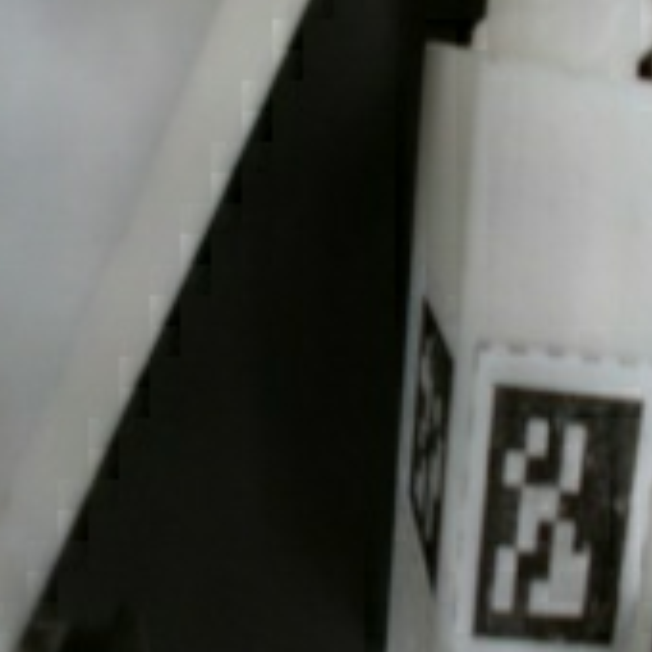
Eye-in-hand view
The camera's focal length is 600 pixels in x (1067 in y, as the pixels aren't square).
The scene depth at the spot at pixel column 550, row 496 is seventy-six millimetres.
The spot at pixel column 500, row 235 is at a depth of seventy-two millimetres.
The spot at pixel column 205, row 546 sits one hundred two millimetres from the camera.
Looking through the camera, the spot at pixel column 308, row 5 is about ninety millimetres away.
